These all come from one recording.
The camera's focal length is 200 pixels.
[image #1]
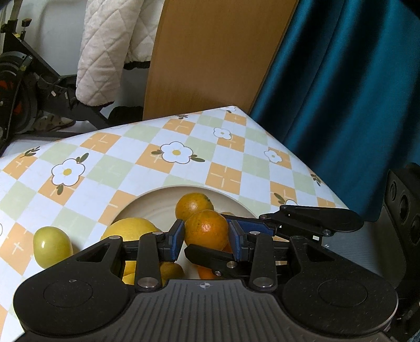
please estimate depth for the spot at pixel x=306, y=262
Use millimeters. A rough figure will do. 66 mm
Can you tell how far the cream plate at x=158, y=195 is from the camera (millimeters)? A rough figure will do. 226 mm
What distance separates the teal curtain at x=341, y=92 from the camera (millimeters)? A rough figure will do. 365 mm
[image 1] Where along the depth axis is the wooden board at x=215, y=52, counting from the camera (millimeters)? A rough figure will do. 415 mm
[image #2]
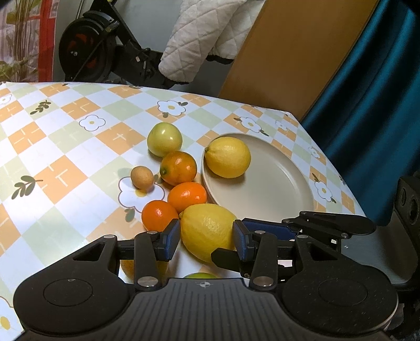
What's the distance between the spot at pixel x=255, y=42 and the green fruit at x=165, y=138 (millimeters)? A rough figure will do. 479 mm
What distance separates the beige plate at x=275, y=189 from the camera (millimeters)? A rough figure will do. 299 mm
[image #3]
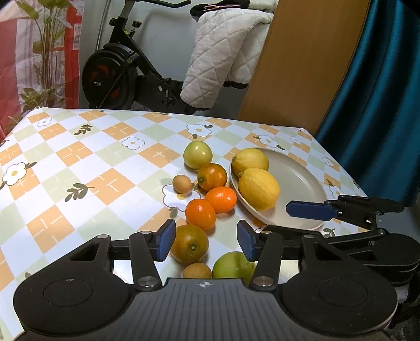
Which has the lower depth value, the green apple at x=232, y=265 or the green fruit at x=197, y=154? the green apple
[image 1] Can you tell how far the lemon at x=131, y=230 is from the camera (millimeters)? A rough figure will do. 155 mm
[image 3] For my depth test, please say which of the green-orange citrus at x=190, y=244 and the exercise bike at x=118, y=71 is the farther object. the exercise bike
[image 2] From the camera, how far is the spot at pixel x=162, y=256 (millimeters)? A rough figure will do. 100 mm
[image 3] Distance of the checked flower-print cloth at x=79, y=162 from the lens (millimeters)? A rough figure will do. 270 mm
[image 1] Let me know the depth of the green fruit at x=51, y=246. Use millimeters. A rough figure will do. 132 mm
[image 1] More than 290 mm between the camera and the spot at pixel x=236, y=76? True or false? true
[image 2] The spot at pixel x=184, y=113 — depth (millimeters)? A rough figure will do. 356 mm
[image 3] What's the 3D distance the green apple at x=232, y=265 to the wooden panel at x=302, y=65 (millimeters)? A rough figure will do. 653 mm
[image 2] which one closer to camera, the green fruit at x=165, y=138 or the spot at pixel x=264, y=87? the green fruit at x=165, y=138
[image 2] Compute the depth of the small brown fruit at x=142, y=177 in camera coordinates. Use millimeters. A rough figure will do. 210 mm
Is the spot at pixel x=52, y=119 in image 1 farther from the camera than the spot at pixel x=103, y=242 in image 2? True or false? true
